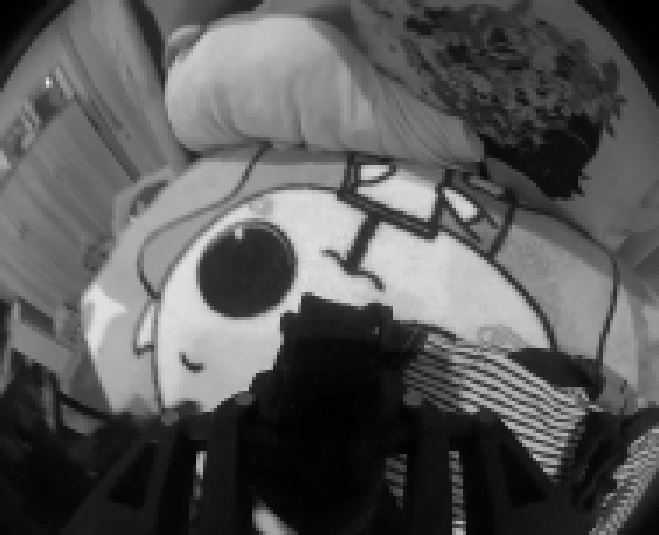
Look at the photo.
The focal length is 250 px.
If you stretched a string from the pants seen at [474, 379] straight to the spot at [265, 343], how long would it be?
0.14 meters

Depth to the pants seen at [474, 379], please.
0.12 meters

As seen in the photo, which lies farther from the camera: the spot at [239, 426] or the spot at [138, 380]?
the spot at [138, 380]

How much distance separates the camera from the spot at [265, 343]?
0.17 meters

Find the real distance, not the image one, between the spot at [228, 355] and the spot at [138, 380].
0.11 meters

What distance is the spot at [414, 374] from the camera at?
0.13 meters

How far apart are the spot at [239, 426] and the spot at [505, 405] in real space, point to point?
0.14 meters

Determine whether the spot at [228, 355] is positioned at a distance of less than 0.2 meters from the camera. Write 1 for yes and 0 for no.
1

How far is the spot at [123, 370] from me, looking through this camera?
0.18 meters

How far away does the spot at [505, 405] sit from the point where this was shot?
0.10 meters

